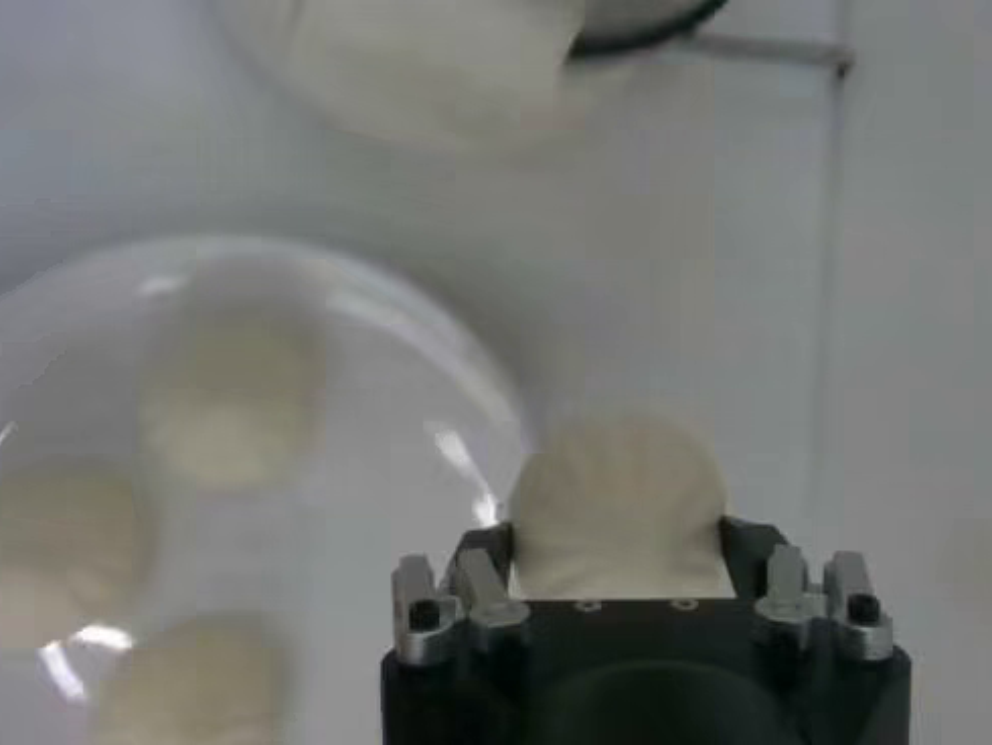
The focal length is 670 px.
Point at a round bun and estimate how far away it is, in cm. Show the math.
Location: (43, 541)
Endpoints: (42, 466), (42, 644)
Size in pixels = 644 - 466 = 178 px
Real size ~ 7.7 cm
Depth = focal length * real size / size in pixels = 670 * 7.7 / 178 = 29.0 cm
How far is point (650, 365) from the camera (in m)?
0.396
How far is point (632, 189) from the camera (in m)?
0.396
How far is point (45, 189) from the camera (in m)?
0.290
